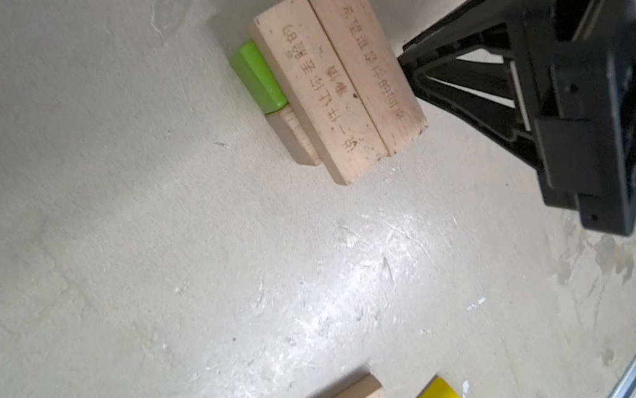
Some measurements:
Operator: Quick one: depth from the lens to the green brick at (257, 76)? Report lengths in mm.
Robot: approximately 177 mm
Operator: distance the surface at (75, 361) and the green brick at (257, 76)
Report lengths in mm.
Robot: approximately 138 mm
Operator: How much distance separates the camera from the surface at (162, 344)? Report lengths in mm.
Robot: approximately 205 mm
